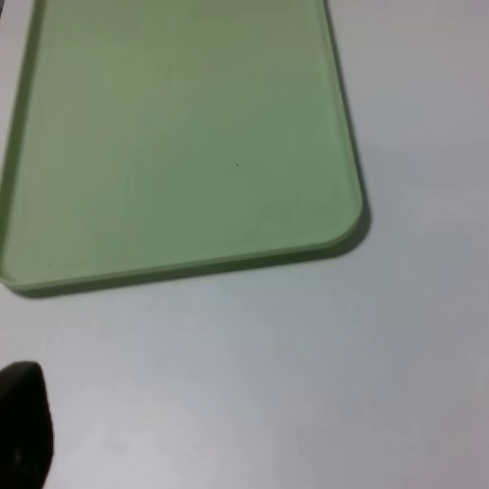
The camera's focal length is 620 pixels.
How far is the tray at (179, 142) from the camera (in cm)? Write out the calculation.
True span ≈ 26.8 cm
Edge pixels: (8, 146), (351, 146)
Span in the image = 351 - 8 = 343 px
Distance from the camera = focal length × true span / span in the image = 620 × 26.8 / 343 = 48.4 cm
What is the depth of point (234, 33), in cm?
54.0
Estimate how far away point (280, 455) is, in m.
0.35
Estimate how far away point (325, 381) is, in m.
0.37
